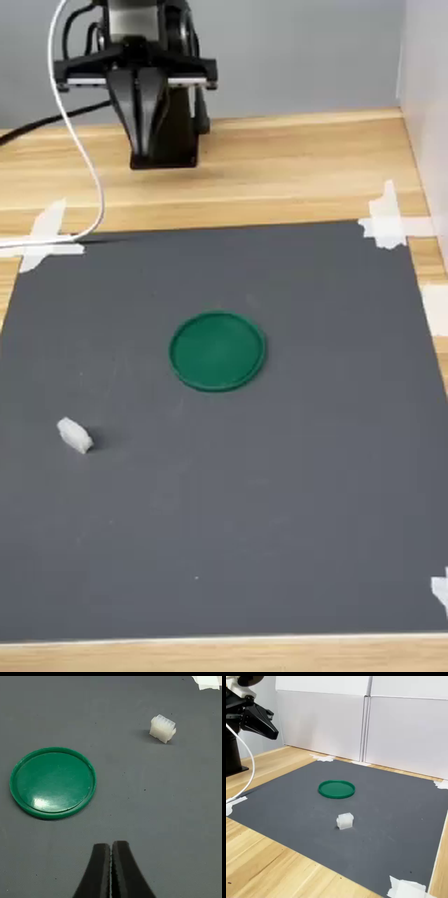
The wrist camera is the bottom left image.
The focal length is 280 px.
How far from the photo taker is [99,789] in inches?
11.50

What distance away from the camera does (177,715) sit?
1.209 ft

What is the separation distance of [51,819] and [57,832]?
0.016 m

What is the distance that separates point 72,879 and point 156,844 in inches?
3.20

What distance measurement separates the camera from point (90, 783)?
11.47 inches

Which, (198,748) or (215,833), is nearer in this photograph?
(215,833)

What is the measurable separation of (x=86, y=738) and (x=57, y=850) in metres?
0.144

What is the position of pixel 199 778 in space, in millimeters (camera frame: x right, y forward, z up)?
(95, 310, 9)

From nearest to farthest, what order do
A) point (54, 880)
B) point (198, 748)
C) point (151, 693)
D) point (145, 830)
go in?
point (54, 880) → point (145, 830) → point (198, 748) → point (151, 693)

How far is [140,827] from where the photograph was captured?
0.270m

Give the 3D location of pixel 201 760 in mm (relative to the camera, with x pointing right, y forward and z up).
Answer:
(102, 326, 31)

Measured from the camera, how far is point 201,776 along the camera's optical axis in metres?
0.311

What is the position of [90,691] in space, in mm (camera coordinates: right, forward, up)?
(-28, 387, 131)

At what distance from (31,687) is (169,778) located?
227 millimetres

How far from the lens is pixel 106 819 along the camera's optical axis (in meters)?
0.272

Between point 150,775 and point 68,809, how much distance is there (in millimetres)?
99

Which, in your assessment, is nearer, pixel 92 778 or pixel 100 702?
pixel 92 778

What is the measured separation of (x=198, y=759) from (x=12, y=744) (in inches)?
8.39

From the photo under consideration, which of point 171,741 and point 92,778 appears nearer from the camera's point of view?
point 92,778

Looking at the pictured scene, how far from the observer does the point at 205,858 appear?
0.257m

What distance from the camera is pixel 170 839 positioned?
0.868ft

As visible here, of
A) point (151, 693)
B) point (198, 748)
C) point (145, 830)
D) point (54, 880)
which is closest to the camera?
point (54, 880)

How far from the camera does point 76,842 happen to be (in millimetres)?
256
